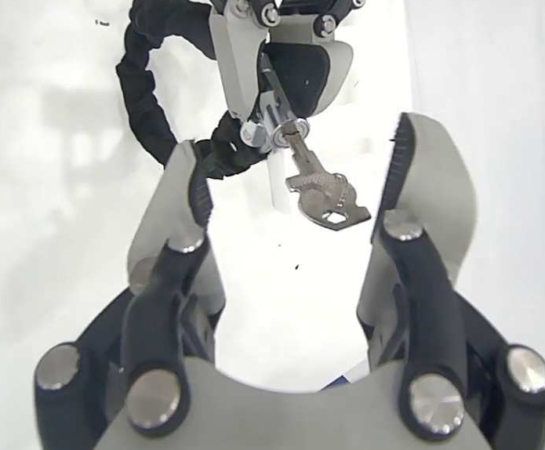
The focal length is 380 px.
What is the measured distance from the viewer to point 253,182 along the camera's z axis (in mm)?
460

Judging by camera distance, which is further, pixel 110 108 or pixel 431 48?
pixel 431 48

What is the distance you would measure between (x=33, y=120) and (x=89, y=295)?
0.183m

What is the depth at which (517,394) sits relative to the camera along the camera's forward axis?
0.217 feet

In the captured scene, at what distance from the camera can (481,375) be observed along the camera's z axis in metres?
0.071

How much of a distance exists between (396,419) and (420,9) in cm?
149.7

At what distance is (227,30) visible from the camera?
0.479 feet

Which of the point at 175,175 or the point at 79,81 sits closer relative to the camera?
the point at 175,175

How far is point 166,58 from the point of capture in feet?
1.239

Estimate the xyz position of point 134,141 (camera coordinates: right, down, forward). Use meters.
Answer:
(-0.145, -0.085, 0.389)

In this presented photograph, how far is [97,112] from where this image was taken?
36.7cm

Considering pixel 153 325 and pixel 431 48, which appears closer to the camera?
pixel 153 325

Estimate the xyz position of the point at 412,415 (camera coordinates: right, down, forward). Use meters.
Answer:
(0.021, 0.028, 0.060)

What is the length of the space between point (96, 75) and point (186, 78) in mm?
87

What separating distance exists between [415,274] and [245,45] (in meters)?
0.121

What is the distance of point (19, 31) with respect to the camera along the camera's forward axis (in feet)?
1.047

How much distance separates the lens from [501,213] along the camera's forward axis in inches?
66.76

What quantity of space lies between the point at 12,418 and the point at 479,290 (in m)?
1.791

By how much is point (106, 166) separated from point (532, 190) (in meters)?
2.051

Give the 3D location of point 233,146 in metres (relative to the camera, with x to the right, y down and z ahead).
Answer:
(-0.022, -0.040, 0.192)

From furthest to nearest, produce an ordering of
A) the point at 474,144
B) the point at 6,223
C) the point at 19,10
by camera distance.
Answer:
the point at 474,144 → the point at 6,223 → the point at 19,10

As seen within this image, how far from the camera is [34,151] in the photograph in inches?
14.00

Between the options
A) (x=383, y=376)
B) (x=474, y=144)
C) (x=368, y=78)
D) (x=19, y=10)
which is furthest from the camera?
(x=474, y=144)
